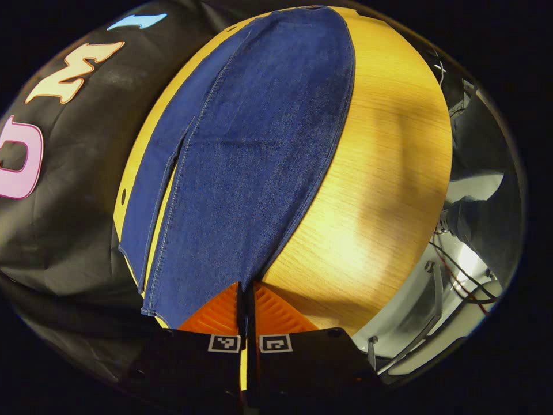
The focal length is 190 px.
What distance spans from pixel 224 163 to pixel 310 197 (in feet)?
0.315

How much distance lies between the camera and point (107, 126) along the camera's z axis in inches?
13.49

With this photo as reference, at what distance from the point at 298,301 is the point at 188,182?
0.184 metres

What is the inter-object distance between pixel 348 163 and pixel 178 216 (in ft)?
0.630

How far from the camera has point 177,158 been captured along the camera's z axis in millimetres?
228

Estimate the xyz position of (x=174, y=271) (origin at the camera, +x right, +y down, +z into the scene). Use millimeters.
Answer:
(-126, 93, 193)

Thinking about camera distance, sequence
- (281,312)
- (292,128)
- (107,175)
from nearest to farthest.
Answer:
(281,312) → (292,128) → (107,175)

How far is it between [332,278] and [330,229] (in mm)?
37

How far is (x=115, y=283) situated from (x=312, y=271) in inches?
32.55

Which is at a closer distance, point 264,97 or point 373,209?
point 373,209

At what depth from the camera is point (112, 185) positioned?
0.454 metres

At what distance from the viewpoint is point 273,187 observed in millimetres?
141

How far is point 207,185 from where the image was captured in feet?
0.592

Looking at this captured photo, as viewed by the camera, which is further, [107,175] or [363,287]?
[107,175]

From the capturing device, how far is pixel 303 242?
12.6 cm

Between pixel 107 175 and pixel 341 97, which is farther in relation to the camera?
pixel 107 175

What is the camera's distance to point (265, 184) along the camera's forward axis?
5.70 inches

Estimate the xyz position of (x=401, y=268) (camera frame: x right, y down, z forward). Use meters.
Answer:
(0.079, 0.041, 0.088)

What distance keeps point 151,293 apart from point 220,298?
20.6 centimetres

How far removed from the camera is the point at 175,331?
63mm

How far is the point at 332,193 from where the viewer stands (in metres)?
0.119

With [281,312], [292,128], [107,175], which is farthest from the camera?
[107,175]

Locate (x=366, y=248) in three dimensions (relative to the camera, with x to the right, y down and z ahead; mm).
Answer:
(57, 28, 103)
